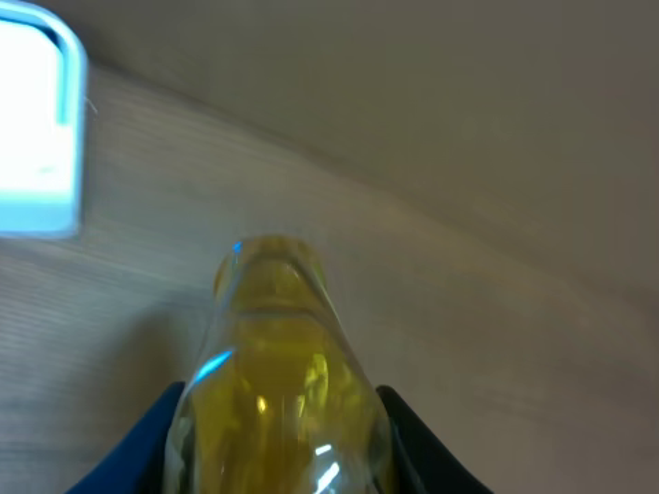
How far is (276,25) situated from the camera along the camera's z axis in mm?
330

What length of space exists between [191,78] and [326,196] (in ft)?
0.510

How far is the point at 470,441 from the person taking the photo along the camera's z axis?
1.360 ft

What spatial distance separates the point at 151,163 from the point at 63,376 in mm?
170

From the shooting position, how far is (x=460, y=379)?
0.431 metres

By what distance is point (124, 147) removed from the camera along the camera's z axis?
1.115 ft

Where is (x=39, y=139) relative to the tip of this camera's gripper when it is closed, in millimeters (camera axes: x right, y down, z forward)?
(-163, -98, 153)

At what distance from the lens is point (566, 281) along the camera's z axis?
545 millimetres

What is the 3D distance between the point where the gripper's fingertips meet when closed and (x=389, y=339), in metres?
0.319

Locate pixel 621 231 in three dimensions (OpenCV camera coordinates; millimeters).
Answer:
(332, -18, 533)

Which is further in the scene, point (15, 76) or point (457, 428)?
point (457, 428)

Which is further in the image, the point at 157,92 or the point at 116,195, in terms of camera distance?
the point at 157,92

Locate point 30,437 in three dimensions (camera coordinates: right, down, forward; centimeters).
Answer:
(-18.3, 11.7, 25.8)

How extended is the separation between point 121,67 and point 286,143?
0.145 meters

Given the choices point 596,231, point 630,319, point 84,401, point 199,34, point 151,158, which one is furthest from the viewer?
point 630,319

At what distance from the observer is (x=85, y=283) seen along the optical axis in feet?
0.978

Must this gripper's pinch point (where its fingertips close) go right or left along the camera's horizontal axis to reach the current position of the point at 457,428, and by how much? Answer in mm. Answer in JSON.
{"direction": "right", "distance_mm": 123}

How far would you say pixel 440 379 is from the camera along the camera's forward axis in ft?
1.373

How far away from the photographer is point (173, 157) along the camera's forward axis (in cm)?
35.7

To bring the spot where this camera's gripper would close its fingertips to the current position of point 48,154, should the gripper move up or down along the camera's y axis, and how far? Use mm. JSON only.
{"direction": "up", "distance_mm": 89}

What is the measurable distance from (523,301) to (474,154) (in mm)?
174

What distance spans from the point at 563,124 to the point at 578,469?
1.166 feet

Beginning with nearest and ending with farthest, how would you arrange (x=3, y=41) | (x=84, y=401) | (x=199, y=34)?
(x=3, y=41) → (x=84, y=401) → (x=199, y=34)

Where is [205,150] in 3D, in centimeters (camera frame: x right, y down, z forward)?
(-10.6, -8.3, 37.3)

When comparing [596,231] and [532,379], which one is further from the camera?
[596,231]

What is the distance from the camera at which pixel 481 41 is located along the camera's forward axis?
435 mm

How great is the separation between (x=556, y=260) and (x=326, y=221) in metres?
0.276
